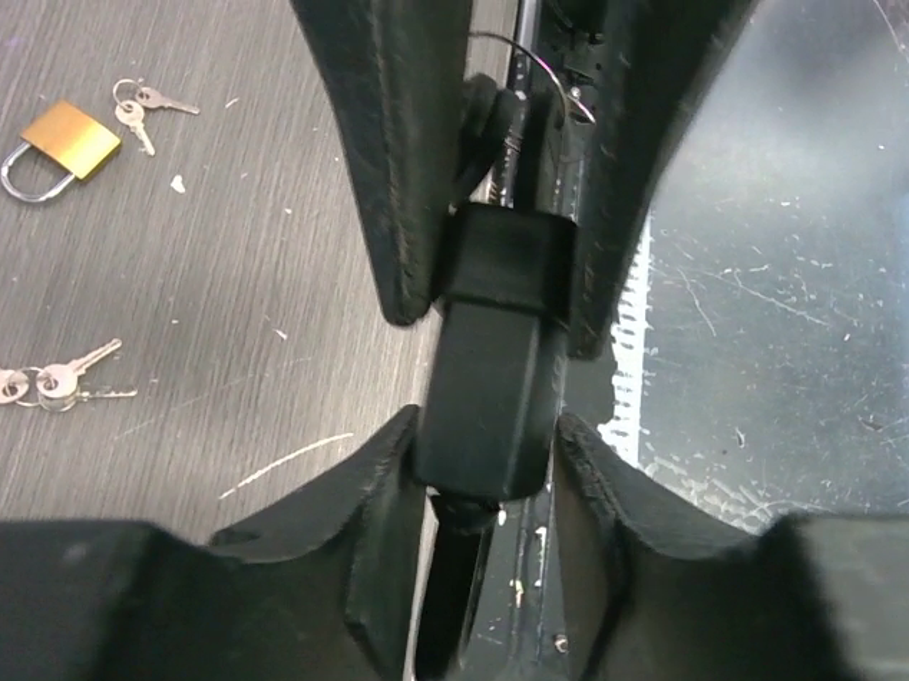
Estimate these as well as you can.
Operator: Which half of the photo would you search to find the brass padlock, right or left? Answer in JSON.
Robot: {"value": "left"}
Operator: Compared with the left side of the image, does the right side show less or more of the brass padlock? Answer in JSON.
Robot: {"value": "less"}
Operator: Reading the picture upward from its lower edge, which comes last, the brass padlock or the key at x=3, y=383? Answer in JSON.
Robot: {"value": "the brass padlock"}
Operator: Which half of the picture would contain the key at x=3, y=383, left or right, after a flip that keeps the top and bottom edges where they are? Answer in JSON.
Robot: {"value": "right"}
